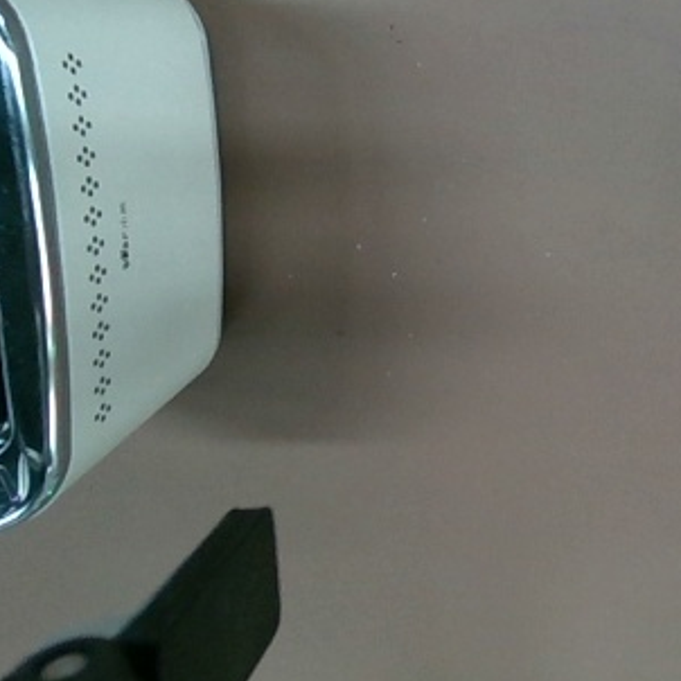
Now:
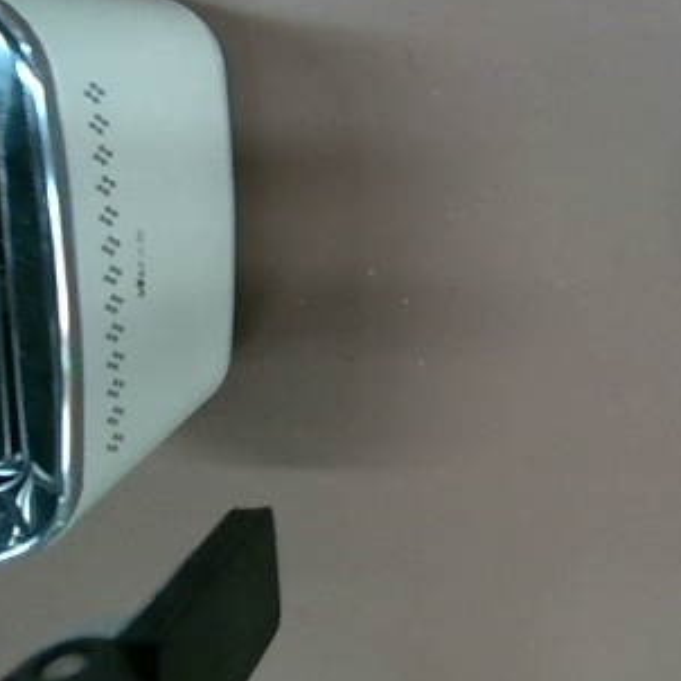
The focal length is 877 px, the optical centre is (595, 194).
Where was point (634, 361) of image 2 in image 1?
[623, 330]
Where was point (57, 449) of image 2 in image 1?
[44, 421]
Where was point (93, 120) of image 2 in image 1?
[71, 91]
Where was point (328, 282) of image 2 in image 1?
[316, 257]
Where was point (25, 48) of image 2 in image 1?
[1, 19]
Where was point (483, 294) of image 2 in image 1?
[471, 265]
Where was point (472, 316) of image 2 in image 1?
[460, 288]
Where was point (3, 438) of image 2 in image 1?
out of view
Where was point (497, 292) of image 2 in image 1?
[484, 263]
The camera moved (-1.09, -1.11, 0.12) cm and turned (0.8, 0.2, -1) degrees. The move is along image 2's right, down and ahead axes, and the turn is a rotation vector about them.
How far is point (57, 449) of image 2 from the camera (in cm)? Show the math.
Same point in image 1: (44, 421)
Lens distortion: too large to triangulate
Estimated depth: about 35.8 cm
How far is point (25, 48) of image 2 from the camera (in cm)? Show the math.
Same point in image 1: (1, 19)
Lens distortion: too large to triangulate
Estimated depth: about 32.8 cm
